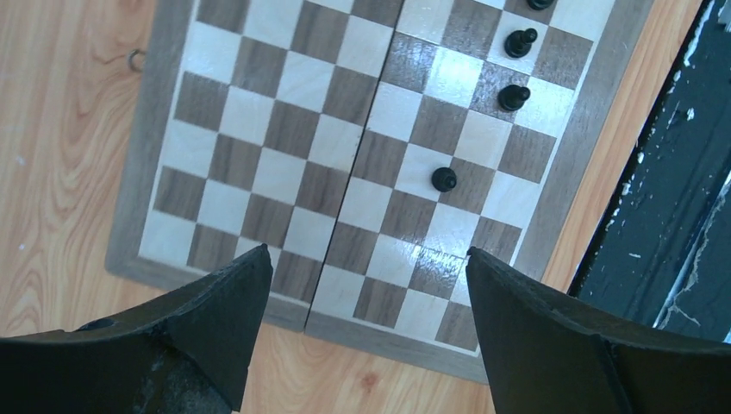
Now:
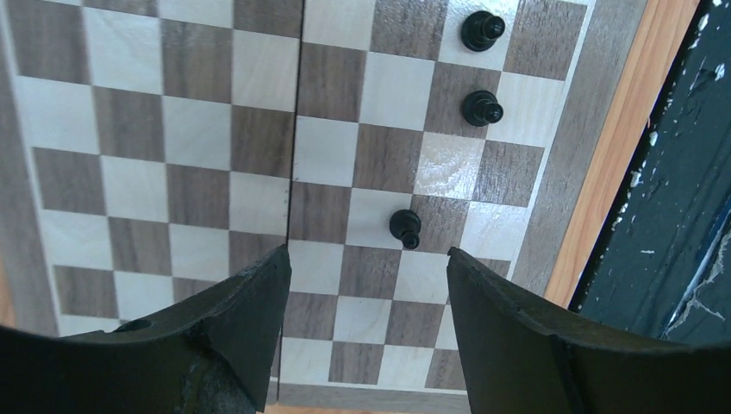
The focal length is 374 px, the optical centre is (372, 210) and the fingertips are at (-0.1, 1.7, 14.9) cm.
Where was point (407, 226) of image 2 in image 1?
[446, 179]
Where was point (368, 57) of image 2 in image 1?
[439, 48]
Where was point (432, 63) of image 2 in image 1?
[481, 62]
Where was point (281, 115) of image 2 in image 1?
[369, 78]
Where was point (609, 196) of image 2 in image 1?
[605, 198]
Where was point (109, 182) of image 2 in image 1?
[229, 106]
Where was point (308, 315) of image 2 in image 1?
[351, 246]
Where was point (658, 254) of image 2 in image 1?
[643, 260]
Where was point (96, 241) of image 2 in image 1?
[202, 151]
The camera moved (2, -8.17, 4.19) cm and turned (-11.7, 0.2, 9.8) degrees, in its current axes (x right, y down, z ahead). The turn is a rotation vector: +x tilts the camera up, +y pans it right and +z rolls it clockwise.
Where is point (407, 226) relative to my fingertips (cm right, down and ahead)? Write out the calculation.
Same point in image 1: (446, 179)
Lens distortion: small
With the camera's turn undone = (446, 179) rotated by (11.7, -0.2, -9.8) degrees = (434, 87)
Parallax in y = 87 − 226 = -139 px
Pixels from centre = 87 − 210 = -123 px
Depth = (focal length × move down − pixels from centre × move ahead) / parallax = (374 × (-8.17) − (-123) × 4.19) / (-139) = (-3055.58 − (-515.37)) / (-139) = -2540.21 / (-139) = 18.3 cm
Right of the camera = (x − centre x) × depth / focal length = (407 − 372) × 18.3 / 374 = 1.7 cm
Down from the camera = (y − centre y) × depth / focal length = (226 − 210) × 18.3 / 374 = 0.8 cm
From the fingertips = (right, down, depth) − fingertips = (1.7, 0.8, 18.3) − (-0.1, 1.7, 14.9) = (1.8, -0.9, 3.4) cm
Would closing now pinch that exact spot? no
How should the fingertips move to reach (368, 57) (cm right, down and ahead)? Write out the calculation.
Same point in image 1: (439, 48)
Lens distortion: small
With the camera's turn undone = (439, 48) rotated by (11.7, -0.2, -9.8) degrees = (407, -63)
Parallax in y = -63 − 57 = -120 px
Pixels from centre = -63 − 210 = -273 px
Depth = (focal length × move down − pixels from centre × move ahead) / parallax = (374 × (-8.17) − (-273) × 4.19) / (-120) = (-3055.58 − (-1143.87)) / (-120) = -1911.71 / (-120) = 15.9 cm
Right of the camera = (x − centre x) × depth / focal length = (368 − 372) × 15.9 / 374 = -0.2 cm
Down from the camera = (y − centre y) × depth / focal length = (57 − 210) × 15.9 / 374 = -6.5 cm
From the fingertips = (right, down, depth) − fingertips = (-0.2, -6.5, 15.9) − (-0.1, 1.7, 14.9) = (-0.1, -8.2, 1.0) cm
Would closing now pinch that exact spot? no
